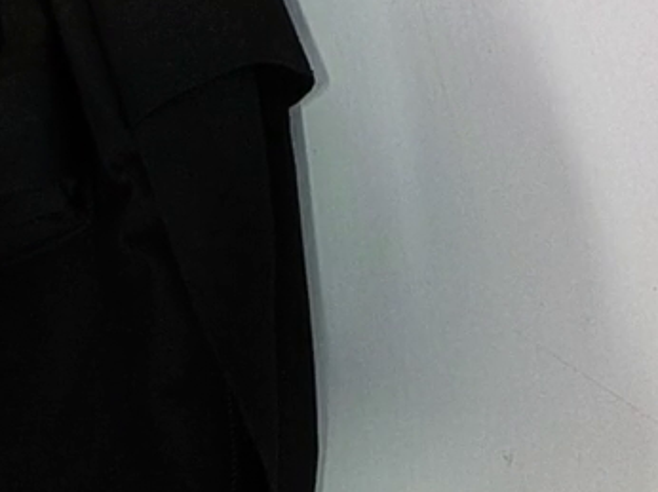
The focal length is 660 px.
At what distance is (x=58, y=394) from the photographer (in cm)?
19.2

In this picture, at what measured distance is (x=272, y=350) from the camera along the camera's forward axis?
0.594ft

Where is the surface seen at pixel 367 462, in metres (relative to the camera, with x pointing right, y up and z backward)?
(0.013, -0.064, -0.188)

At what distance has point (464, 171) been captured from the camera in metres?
0.199

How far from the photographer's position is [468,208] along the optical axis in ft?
0.644

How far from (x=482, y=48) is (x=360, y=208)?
0.218 feet

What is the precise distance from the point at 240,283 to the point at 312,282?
29 mm

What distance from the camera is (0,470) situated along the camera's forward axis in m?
0.186

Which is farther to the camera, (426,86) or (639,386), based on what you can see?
(426,86)

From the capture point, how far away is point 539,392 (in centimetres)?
18.0

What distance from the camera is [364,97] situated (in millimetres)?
213

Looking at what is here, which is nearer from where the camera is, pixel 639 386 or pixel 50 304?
pixel 639 386

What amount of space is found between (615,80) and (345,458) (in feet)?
0.471

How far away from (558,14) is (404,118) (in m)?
0.064

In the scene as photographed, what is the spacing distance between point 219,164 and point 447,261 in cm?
7.4

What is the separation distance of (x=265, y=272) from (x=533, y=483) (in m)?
0.099

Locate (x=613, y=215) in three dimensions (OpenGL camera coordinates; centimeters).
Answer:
(8.5, 0.9, -18.4)

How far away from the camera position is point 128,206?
0.658 ft

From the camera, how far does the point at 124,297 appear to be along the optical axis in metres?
0.198

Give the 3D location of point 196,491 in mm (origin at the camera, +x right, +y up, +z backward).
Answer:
(-37, -72, -180)
